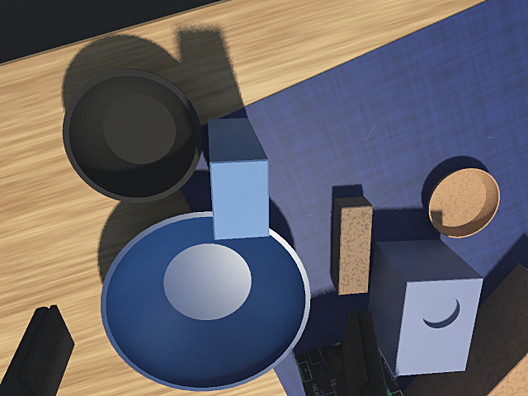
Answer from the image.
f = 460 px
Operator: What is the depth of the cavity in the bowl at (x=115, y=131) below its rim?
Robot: About 3.2 cm.
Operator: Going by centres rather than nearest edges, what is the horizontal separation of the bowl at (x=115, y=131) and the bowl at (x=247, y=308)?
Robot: About 14.6 cm.
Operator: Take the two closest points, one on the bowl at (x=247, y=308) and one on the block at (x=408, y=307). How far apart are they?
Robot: About 6.7 cm.
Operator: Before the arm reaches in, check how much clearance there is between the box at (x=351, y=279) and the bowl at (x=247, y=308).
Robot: About 3.4 cm.
